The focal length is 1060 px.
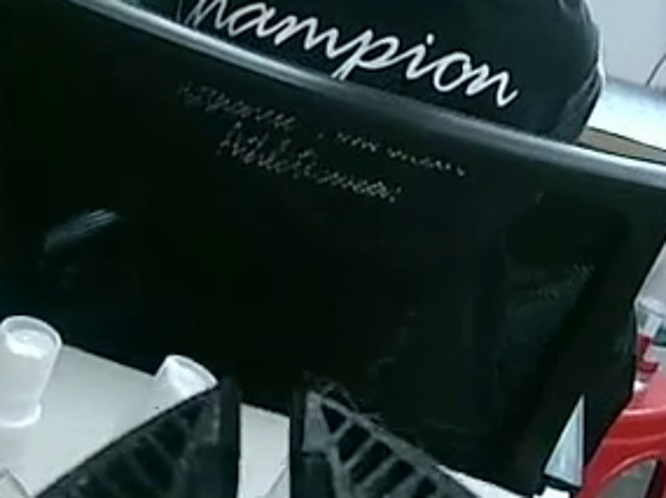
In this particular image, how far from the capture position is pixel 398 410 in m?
0.729

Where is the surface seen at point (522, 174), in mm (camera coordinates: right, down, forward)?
(109, -43, 615)

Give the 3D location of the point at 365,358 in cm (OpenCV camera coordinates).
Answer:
(2.2, 7.4, 71.5)

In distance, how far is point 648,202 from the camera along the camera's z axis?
61.5cm

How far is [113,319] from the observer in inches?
30.21

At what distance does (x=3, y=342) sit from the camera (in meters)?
0.292

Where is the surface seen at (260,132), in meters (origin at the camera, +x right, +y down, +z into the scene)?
(-0.044, -0.071, 0.640)

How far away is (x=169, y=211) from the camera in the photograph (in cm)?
69.9

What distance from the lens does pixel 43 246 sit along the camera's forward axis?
29.95 inches

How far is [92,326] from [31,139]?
0.148 metres

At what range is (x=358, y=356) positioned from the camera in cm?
71.5

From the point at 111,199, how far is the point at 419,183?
22.0cm

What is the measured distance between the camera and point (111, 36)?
2.078 ft

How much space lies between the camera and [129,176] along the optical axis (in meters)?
0.694
